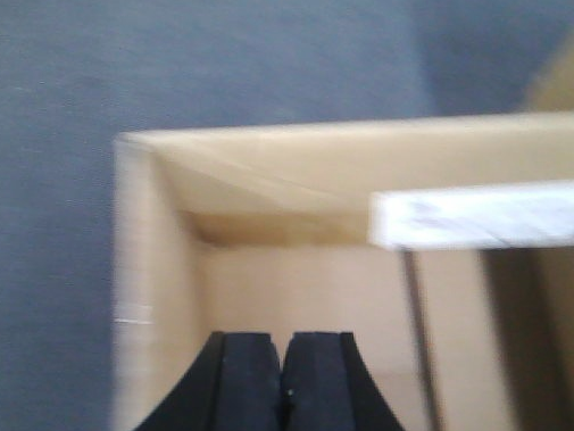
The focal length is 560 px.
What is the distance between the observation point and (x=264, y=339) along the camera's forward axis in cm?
10.1

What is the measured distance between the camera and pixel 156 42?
382 millimetres

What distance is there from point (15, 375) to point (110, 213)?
0.10m

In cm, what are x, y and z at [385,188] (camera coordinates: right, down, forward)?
(4.2, -1.2, 23.8)

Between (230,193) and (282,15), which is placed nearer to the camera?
(230,193)

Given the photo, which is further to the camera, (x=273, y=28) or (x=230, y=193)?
(x=273, y=28)

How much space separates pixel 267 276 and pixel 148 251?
0.12 meters

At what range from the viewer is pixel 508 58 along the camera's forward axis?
0.38m

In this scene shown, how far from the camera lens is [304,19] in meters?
0.39

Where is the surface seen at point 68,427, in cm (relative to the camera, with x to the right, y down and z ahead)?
(-11.4, 11.1, 29.4)

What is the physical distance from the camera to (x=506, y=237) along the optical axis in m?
0.27

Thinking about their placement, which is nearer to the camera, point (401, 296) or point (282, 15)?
point (401, 296)

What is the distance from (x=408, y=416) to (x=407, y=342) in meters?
0.04

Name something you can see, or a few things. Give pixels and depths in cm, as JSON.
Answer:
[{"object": "white label", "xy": [500, 215], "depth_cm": 24.6}, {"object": "open box", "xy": [293, 291], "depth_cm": 30.9}]

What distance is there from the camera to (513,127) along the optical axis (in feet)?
0.66

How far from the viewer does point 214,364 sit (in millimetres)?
94

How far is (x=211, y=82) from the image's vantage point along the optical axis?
1.215ft

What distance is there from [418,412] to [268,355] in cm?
21.5
